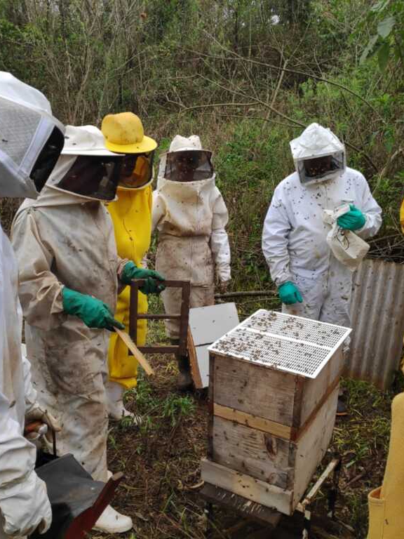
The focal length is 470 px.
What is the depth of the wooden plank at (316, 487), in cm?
241.6
